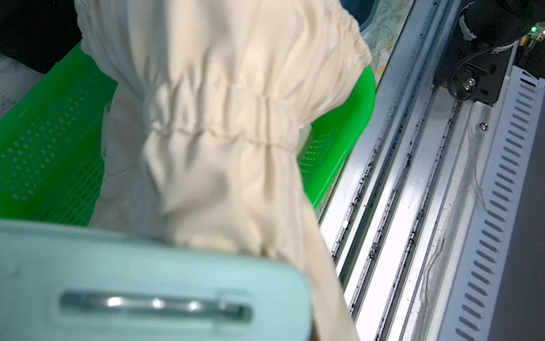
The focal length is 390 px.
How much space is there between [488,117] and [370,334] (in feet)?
0.903

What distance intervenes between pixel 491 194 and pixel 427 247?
9.6 centimetres

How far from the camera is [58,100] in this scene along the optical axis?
35.3cm

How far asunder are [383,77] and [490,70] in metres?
0.120

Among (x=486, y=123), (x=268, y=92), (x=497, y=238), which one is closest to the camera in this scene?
(x=268, y=92)

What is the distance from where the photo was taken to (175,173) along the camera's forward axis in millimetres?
68

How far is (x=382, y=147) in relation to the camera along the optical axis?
0.488 meters

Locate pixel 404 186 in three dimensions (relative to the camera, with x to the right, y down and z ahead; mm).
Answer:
(139, 12, 475)

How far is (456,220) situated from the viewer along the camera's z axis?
47.0 centimetres

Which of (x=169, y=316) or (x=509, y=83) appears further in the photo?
(x=509, y=83)

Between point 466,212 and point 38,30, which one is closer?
point 38,30

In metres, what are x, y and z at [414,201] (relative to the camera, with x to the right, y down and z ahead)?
(0.147, 0.026, 0.472)

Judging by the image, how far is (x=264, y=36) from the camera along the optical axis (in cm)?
7.7

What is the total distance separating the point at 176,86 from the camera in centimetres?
7.0

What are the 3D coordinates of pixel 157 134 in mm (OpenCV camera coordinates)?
(-21, -6, 69)

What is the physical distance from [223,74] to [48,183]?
40.7 centimetres

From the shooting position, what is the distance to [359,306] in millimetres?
431

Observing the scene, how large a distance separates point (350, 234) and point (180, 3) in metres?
0.404

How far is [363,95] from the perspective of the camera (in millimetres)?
384

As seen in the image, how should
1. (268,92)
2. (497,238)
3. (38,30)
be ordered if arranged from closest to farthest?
1. (268,92)
2. (38,30)
3. (497,238)

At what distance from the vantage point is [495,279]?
0.459 meters

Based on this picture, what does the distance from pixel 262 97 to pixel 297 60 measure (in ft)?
0.043

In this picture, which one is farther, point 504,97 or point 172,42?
point 504,97
